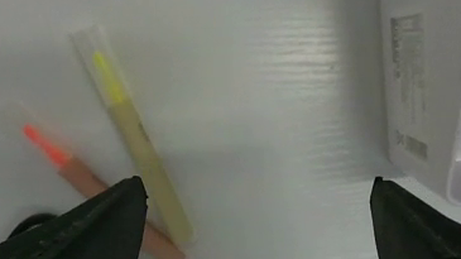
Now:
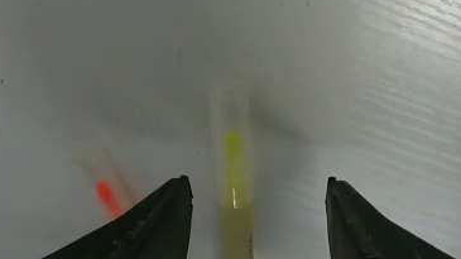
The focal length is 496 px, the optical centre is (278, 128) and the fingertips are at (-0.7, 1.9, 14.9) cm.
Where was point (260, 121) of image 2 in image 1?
[115, 40]
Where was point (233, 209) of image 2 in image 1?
[118, 104]
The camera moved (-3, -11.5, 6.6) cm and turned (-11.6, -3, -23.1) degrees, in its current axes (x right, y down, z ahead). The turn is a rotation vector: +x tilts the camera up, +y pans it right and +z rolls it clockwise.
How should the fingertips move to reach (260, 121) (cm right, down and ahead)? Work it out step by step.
Match in image 1: (115, 40)
Lens distortion: small
With the camera's turn undone = (115, 40) rotated by (11.6, 3, 23.1) degrees = (203, -121)
Shift in y = -121 - 121 = -242 px
Pixels from centre = -121 - 128 = -249 px
Depth = (focal length * move down - pixels from centre * move ahead) / shift = (496 * (-11.5) - (-249) * 6.6) / (-242) = (-5704 - (-1643.4)) / (-242) = -4060.6 / (-242) = 16.8 cm
Right of the camera = (x - centre x) * depth / focal length = (260 - 278) * 16.8 / 496 = -0.6 cm
Down from the camera = (y - centre y) * depth / focal length = (121 - 128) * 16.8 / 496 = -0.2 cm
Offset = (right, down, depth) - fingertips = (-0.6, -0.2, 16.8) - (-0.7, 1.9, 14.9) = (0.1, -2.1, 1.9) cm
Would the fingertips close on that exact spot? no
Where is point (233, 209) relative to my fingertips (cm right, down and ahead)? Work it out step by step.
Match in image 1: (118, 104)
Lens distortion: small
With the camera's turn undone = (118, 104) rotated by (11.6, 3, 23.1) degrees = (183, -54)
Shift in y = -54 - 209 = -263 px
Pixels from centre = -54 - 128 = -182 px
Depth = (focal length * move down - pixels from centre * move ahead) / shift = (496 * (-11.5) - (-182) * 6.6) / (-263) = (-5704 - (-1201.2)) / (-263) = -4502.8 / (-263) = 17.1 cm
Right of the camera = (x - centre x) * depth / focal length = (233 - 278) * 17.1 / 496 = -1.6 cm
Down from the camera = (y - centre y) * depth / focal length = (209 - 128) * 17.1 / 496 = 2.8 cm
Offset = (right, down, depth) - fingertips = (-1.6, 2.8, 17.1) - (-0.7, 1.9, 14.9) = (-0.9, 0.9, 2.2) cm
Would the fingertips close on that exact spot? no
